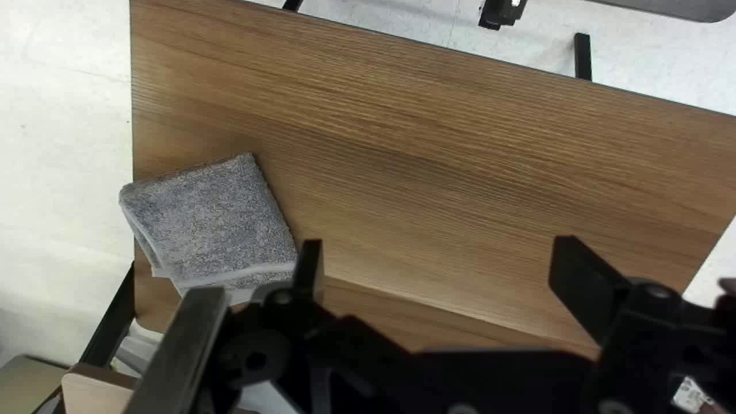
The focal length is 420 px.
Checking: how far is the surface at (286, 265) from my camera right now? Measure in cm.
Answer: 48.3 cm
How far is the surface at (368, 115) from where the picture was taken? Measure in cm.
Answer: 42.3 cm
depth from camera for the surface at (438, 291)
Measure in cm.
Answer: 50.2 cm
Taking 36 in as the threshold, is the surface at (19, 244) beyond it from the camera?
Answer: yes
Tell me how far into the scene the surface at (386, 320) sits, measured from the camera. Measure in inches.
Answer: 20.7 in
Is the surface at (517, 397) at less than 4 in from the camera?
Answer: yes
